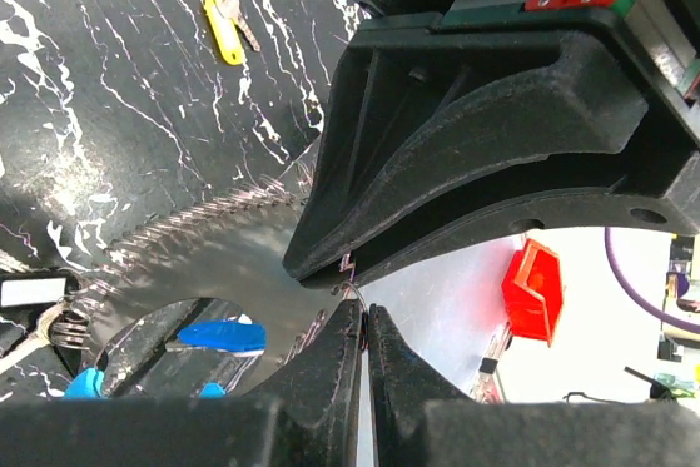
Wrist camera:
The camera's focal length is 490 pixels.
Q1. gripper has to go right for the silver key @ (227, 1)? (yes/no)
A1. no

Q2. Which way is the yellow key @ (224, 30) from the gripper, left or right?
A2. left

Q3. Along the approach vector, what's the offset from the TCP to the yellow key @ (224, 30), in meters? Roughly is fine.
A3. 0.27m

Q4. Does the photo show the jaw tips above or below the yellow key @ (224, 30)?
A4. below

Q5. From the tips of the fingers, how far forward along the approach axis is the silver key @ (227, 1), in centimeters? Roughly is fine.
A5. 29cm

